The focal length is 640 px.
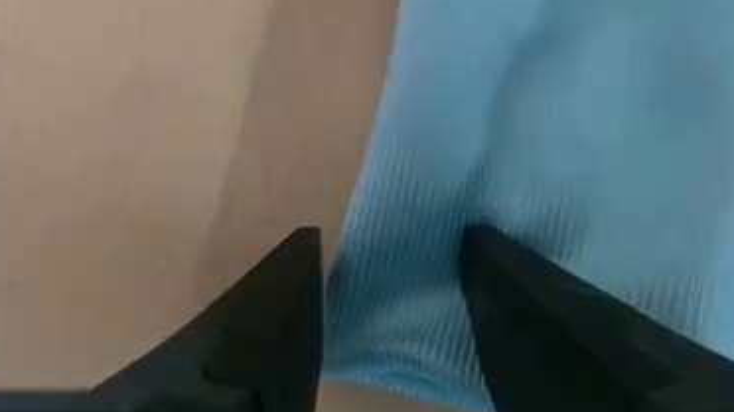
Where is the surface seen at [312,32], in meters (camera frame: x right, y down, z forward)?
(-0.009, -0.030, 0.110)

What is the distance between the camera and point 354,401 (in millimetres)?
114

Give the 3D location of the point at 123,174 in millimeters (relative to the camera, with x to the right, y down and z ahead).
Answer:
(-42, -5, 110)

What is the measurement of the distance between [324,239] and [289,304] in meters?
0.04

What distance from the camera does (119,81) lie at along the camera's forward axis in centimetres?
10.9

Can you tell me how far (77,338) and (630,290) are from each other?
92 mm

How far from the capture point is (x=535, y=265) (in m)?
0.09

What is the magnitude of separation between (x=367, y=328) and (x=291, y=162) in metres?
0.03

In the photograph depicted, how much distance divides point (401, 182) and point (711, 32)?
0.181 feet

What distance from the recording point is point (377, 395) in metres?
0.11

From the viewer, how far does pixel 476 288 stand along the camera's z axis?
0.09 metres

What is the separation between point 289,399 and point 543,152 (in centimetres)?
6.0

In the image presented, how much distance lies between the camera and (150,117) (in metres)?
0.11

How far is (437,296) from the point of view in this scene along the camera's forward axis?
0.348 feet

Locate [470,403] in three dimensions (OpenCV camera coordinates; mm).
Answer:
(14, 26, 89)

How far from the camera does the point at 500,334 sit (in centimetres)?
7.8

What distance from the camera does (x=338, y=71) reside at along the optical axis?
0.362ft

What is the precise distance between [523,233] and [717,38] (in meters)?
0.04
